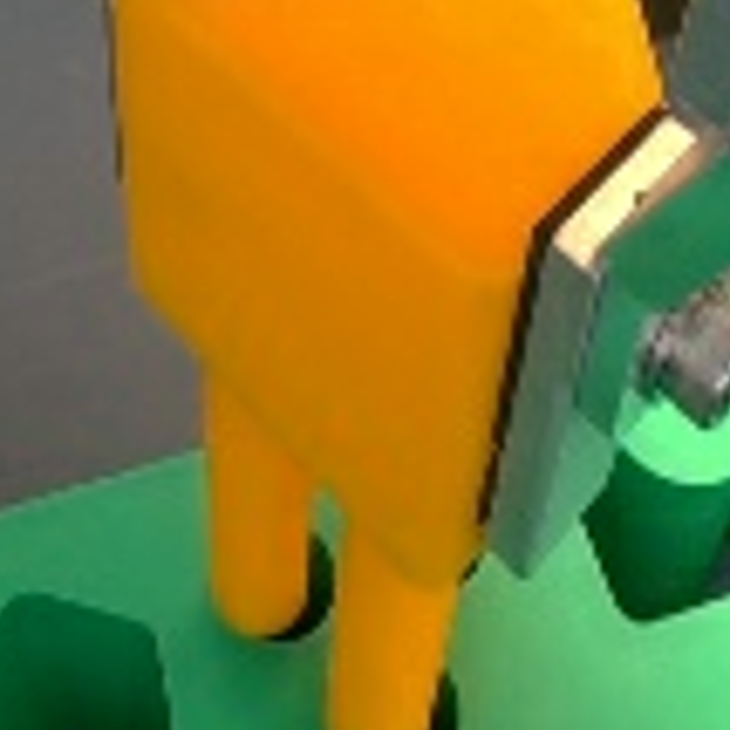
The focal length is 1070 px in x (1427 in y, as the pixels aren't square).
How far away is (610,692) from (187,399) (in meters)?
0.142

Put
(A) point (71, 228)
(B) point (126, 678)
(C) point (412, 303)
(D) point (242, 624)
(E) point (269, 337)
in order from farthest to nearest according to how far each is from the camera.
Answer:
(A) point (71, 228) > (B) point (126, 678) > (D) point (242, 624) > (E) point (269, 337) > (C) point (412, 303)

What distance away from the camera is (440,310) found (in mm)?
118

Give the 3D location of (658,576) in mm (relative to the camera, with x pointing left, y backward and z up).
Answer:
(-66, -245, -36)

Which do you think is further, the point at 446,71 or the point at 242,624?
the point at 242,624

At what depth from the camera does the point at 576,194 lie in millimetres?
122

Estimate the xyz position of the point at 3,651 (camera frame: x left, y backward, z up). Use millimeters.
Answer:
(74, -211, -44)

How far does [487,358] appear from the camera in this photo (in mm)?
119

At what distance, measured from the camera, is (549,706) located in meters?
0.200

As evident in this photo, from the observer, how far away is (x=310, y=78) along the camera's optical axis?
0.421 feet

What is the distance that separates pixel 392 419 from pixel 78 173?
0.241 meters

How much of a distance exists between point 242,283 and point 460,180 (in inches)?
1.38

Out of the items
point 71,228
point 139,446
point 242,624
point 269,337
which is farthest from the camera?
point 71,228

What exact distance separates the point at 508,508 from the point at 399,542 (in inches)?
0.62

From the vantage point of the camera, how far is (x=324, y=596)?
215 millimetres

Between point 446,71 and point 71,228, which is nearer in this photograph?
point 446,71

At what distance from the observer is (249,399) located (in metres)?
0.152

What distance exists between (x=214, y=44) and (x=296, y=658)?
101mm

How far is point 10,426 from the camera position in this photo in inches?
11.49

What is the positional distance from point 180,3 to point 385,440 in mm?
48

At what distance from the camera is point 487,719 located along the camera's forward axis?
0.198 m

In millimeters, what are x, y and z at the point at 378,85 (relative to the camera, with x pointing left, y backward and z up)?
(-1, -129, 24)

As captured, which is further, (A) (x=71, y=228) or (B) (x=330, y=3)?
(A) (x=71, y=228)
